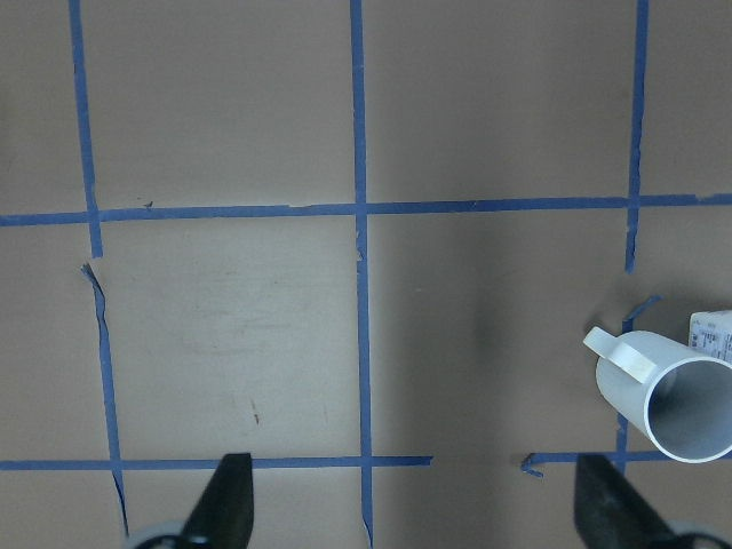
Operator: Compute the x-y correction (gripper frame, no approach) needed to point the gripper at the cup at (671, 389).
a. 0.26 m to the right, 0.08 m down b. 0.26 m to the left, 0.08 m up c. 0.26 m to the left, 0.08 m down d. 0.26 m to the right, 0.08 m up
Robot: a. 0.26 m to the right, 0.08 m down
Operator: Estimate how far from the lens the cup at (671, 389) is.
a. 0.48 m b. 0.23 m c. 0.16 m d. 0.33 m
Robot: a. 0.48 m
